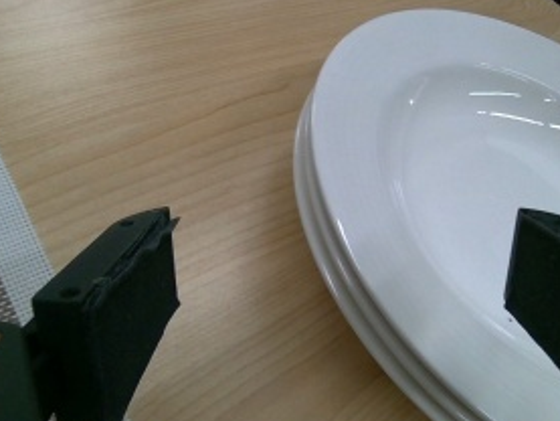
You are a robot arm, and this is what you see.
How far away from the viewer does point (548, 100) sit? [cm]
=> 21.4
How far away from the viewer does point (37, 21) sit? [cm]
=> 21.1
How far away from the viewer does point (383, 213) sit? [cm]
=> 14.1
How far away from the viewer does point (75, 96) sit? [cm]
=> 19.3
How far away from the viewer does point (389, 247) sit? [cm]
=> 13.3
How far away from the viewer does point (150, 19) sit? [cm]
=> 23.3
